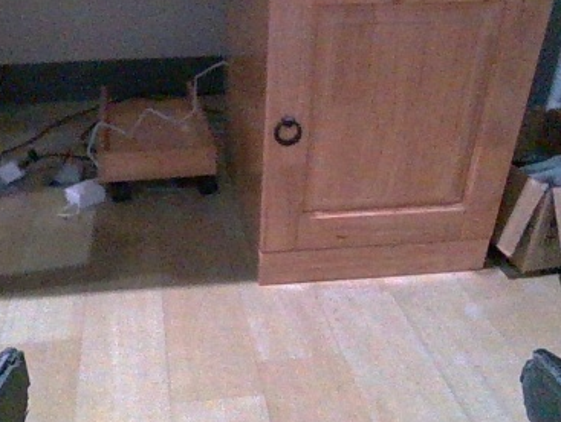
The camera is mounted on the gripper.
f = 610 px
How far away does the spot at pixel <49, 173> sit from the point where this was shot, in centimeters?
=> 139.4cm
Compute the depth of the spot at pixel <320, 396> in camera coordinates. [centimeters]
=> 83.1cm
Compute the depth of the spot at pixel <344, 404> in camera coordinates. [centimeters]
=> 82.0cm
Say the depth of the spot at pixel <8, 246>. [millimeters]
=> 1126mm
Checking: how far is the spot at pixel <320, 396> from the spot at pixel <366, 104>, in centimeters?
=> 43.1cm
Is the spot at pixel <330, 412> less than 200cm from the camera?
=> yes
